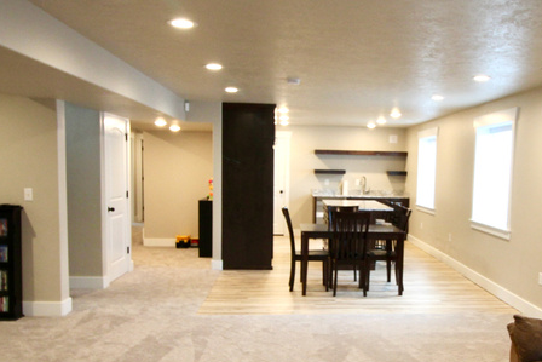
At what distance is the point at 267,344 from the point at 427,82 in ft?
9.68

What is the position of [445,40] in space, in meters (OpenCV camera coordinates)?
(1.18, -0.93, 3.62)

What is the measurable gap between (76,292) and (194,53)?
3481mm

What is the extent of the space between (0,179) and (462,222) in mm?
5609

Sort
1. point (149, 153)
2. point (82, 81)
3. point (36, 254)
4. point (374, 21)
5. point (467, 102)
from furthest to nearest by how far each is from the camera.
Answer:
point (149, 153) > point (467, 102) > point (36, 254) > point (82, 81) > point (374, 21)

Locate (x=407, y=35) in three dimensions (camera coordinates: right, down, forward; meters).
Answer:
(0.90, -0.93, 3.55)

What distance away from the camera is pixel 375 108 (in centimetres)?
779

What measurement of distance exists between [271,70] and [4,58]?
2.25 metres

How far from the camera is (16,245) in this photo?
18.0 feet

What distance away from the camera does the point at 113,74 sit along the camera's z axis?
487cm

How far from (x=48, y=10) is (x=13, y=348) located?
8.69ft

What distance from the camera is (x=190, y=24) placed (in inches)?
143

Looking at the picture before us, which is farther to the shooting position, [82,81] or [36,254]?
[36,254]

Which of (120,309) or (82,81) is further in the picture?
(120,309)

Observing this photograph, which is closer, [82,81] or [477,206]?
[82,81]

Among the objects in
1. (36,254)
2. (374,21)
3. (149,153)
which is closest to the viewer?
(374,21)

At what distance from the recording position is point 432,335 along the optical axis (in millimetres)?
4678

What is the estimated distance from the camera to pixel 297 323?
16.9 feet

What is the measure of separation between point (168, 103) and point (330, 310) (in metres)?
3.14

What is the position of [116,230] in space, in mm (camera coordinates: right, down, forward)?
(-1884, 659, 7333)

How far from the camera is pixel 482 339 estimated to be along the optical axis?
4538 mm

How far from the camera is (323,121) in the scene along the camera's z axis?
10.1 metres

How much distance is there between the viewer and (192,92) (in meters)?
6.97
